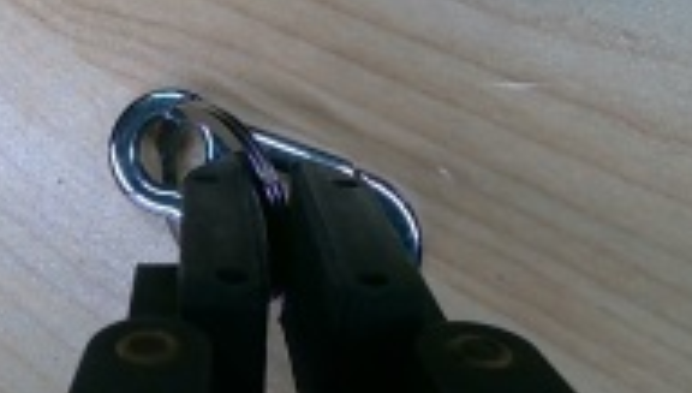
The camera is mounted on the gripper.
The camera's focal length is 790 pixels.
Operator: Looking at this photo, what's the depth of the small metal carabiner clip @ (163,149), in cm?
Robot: About 11.9 centimeters
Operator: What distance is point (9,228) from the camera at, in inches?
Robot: About 4.8 inches
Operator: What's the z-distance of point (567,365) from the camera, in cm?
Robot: About 12.2 centimeters
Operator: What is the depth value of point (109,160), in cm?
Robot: About 11.9 centimeters
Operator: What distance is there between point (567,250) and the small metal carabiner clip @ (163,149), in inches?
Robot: About 2.4 inches
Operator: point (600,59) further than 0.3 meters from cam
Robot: No
